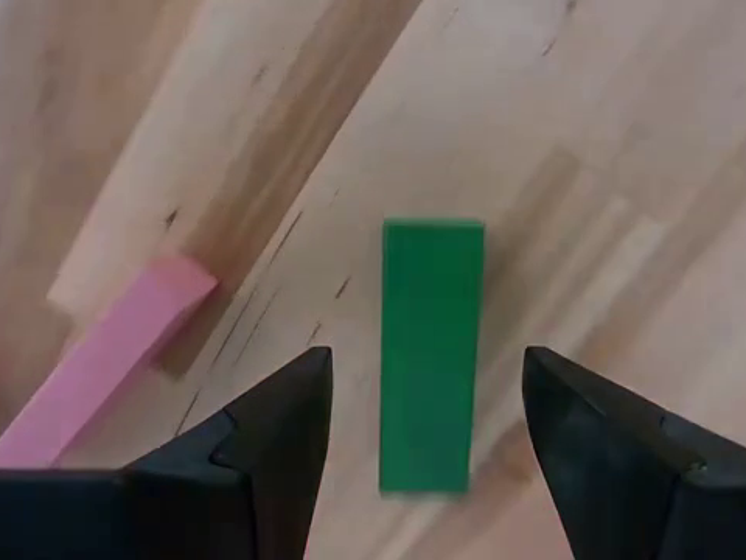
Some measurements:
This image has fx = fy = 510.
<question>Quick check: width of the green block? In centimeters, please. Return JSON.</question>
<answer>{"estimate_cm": 2.5}</answer>
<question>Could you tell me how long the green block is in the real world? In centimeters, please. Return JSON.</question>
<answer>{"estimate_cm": 7.7}</answer>
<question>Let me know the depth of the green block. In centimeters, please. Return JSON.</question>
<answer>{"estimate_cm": 13.3}</answer>
